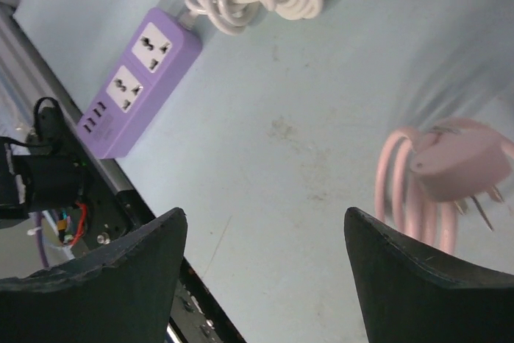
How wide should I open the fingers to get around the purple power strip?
roughly 56 mm

